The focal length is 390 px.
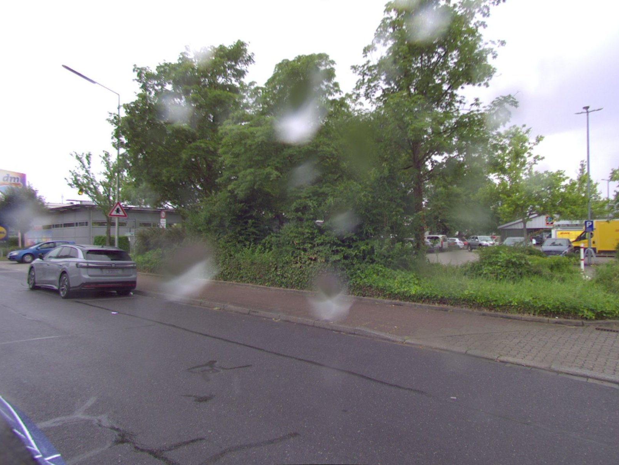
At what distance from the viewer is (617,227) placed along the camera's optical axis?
28433 millimetres

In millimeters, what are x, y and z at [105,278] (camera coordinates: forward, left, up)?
(11296, 5797, -1264)

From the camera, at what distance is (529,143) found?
25204 millimetres

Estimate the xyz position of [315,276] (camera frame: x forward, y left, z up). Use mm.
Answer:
(10641, -160, -1185)

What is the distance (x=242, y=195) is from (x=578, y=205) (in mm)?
19669

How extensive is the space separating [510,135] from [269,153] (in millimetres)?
7406

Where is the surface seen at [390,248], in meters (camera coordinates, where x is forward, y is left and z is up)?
(10.82, -2.28, -0.45)

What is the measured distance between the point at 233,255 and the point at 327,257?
13.7 feet

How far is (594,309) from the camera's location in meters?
6.49

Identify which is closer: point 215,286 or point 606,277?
point 606,277

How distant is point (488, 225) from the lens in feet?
205

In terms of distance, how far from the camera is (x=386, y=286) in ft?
30.1

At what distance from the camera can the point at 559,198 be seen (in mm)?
22705

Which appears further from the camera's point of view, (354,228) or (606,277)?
(354,228)

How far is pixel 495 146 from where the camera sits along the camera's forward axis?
9915 mm

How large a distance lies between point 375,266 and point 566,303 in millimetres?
4310

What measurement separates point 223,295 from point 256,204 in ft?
12.1

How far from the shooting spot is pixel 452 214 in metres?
51.8

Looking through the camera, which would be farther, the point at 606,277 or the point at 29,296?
the point at 29,296

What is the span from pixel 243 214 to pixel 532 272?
9387 mm

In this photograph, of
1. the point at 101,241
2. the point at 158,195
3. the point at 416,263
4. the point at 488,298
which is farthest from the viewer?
the point at 101,241

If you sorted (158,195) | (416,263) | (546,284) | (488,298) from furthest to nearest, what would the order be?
(158,195) → (416,263) → (546,284) → (488,298)

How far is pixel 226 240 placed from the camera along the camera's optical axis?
1384cm
